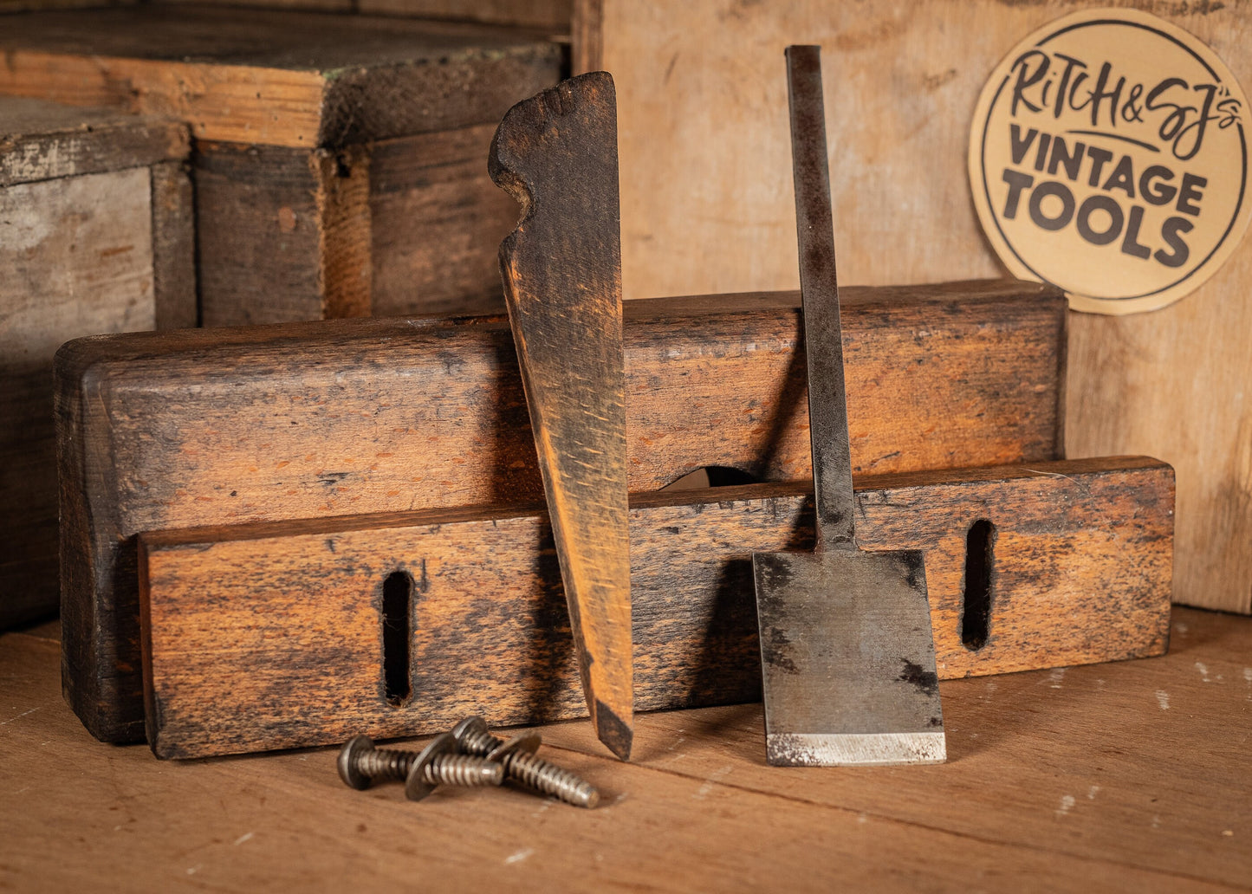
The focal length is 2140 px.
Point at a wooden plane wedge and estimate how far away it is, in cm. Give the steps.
Position in the image: (574, 362)
Endpoints: (554, 92), (613, 753)
Apparent span = √((613 - 554)² + (753 - 92)²) = 664 px
Real span ≈ 15.2 cm
Distance from the camera = focal length × real span / apparent span = 2140 × 15.2 / 664 = 49.0 cm
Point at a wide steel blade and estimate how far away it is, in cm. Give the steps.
Position in the image: (838, 587)
Endpoints: (798, 47), (858, 762)
Apparent span = √((858 - 798)² + (762 - 47)²) = 718 px
Real span ≈ 16.6 cm
Distance from the camera = focal length × real span / apparent span = 2140 × 16.6 / 718 = 49.5 cm
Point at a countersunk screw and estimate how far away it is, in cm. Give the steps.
Position in the image: (415, 767)
Endpoints: (340, 762), (505, 772)
Apparent span = √((505 - 340)² + (772 - 762)²) = 165 px
Real span ≈ 3.6 cm
Distance from the camera = focal length × real span / apparent span = 2140 × 3.6 / 165 = 46.7 cm
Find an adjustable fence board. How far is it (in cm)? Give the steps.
Position in the image: (689, 592)
Endpoints: (148, 652), (1170, 540)
Apparent span = √((1170 - 148)² + (652 - 540)²) = 1028 px
Real span ≈ 24.1 cm
Distance from the camera = focal length × real span / apparent span = 2140 × 24.1 / 1028 = 50.2 cm
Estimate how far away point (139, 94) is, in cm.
61.8
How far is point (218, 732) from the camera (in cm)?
48.2
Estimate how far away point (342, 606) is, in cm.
48.5
